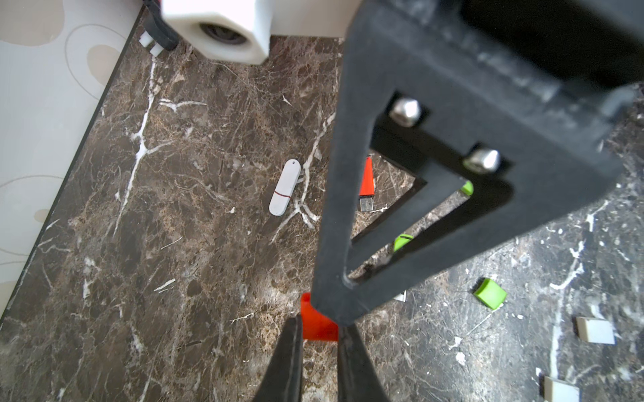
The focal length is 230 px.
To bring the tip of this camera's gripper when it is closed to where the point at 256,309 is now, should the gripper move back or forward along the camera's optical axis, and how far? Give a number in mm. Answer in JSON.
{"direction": "forward", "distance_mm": 130}

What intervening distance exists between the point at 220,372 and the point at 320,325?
191 millimetres

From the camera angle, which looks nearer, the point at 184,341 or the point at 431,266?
the point at 431,266

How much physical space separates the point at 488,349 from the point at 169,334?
30.1 cm

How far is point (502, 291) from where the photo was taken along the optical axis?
0.191m

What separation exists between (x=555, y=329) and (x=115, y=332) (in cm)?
42.0

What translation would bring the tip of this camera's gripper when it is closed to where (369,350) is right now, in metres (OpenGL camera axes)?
(0.045, -0.075, -0.108)

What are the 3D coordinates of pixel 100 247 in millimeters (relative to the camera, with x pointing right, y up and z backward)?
(-259, -51, -266)

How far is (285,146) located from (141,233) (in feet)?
0.634

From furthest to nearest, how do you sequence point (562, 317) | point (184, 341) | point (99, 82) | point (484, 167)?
point (99, 82) > point (184, 341) > point (562, 317) > point (484, 167)

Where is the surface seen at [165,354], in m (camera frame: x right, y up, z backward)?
(-0.156, -0.146, -0.229)

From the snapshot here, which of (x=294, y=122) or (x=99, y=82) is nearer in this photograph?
(x=294, y=122)

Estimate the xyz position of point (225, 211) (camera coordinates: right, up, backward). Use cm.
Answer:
(-10.4, -1.1, -25.2)

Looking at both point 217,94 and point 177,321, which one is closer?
point 177,321

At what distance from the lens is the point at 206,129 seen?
0.278 metres

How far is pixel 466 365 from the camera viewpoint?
19.0cm

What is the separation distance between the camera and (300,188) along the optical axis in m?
0.244

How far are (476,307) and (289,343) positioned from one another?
196 millimetres

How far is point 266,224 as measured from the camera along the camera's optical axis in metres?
0.242

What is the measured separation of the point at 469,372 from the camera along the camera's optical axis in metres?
0.189

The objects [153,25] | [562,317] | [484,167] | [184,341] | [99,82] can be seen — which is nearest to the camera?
[484,167]

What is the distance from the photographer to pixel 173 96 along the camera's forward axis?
297 millimetres

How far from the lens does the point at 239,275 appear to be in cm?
23.5

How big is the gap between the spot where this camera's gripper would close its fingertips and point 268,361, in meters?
0.157

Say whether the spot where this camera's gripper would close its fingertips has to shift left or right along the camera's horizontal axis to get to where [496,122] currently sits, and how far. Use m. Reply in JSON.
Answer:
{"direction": "right", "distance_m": 0.033}

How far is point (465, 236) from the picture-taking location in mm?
57

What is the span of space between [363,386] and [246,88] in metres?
0.303
